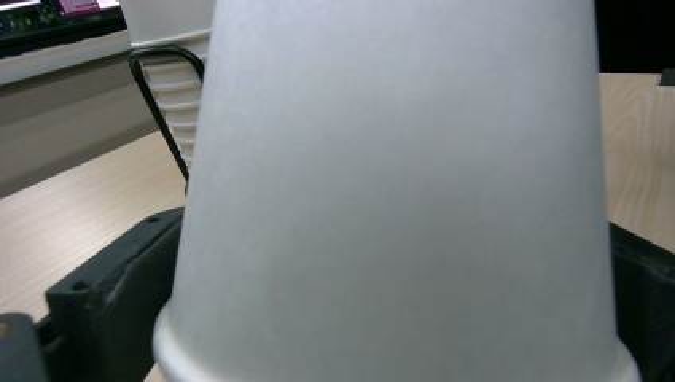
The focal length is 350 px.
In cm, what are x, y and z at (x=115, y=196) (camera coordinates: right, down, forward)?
(-22.0, 0.6, 34.2)

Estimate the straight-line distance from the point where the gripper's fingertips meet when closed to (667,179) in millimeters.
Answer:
231

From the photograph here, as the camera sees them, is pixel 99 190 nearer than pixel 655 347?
No

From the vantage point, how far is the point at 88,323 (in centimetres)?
5.7

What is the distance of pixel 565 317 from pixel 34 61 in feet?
5.126

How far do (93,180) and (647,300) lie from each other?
1.523ft

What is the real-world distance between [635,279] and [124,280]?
95 millimetres

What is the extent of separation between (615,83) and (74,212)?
0.568 m

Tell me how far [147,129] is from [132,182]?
1.331 meters

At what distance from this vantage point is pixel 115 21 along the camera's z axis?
4.123ft

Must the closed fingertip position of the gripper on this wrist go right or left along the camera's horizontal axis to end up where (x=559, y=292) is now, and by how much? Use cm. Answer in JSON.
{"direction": "right", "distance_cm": 2.5}

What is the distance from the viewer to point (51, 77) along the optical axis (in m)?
1.217

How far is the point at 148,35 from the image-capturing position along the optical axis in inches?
8.60

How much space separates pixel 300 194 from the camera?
0.174 feet

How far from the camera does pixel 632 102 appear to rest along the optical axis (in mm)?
319

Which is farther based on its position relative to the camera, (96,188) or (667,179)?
(96,188)

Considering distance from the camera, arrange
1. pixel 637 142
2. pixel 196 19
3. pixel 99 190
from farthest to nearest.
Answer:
pixel 99 190 → pixel 637 142 → pixel 196 19

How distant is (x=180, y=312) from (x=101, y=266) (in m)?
0.017

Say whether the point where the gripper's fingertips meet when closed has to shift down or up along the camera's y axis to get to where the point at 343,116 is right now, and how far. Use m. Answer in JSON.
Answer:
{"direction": "up", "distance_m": 0.018}

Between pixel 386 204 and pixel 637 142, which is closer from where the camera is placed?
pixel 386 204

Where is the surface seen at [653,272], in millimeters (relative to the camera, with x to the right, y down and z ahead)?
(57, 15, 61)

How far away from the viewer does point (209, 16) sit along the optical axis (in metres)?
0.219

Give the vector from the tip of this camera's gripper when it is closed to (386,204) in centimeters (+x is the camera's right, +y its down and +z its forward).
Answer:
(-0.3, -0.5, -6.1)

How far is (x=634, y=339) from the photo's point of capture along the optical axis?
65 millimetres

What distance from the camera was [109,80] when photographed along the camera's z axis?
4.409ft

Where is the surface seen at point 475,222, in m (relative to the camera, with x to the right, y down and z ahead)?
(0.021, 0.005, 0.052)

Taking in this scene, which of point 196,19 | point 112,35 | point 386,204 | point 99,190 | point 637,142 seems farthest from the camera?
point 112,35
